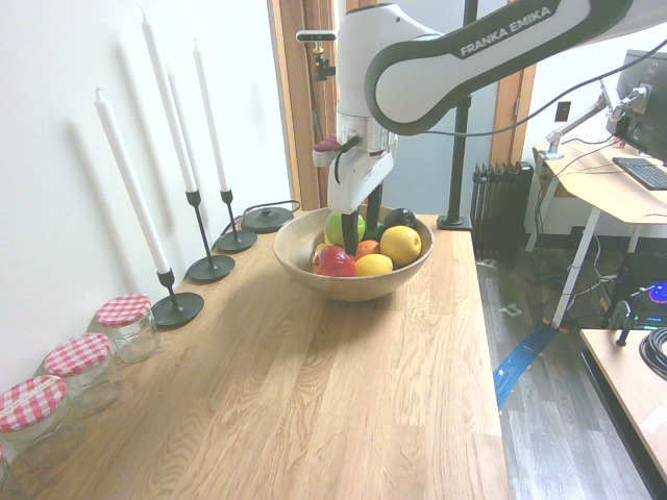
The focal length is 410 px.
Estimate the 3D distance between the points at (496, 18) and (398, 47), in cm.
9.7
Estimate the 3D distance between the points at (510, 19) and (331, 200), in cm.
29.6
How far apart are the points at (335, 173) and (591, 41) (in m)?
0.31
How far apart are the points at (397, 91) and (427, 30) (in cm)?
13.3
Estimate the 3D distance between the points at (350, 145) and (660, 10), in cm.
34.2
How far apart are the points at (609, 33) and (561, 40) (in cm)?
5.1
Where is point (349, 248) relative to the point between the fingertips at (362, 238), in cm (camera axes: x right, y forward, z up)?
-2.3, -3.7, -1.8
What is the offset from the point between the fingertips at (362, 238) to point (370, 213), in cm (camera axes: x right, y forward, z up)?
1.6, 1.6, 4.5
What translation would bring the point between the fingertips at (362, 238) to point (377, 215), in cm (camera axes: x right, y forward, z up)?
2.9, 1.4, 4.1
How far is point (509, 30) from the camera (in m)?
0.39
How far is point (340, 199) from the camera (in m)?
0.57
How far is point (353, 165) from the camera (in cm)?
55.8
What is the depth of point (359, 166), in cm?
57.3
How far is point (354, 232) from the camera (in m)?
0.65
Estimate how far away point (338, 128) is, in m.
0.60
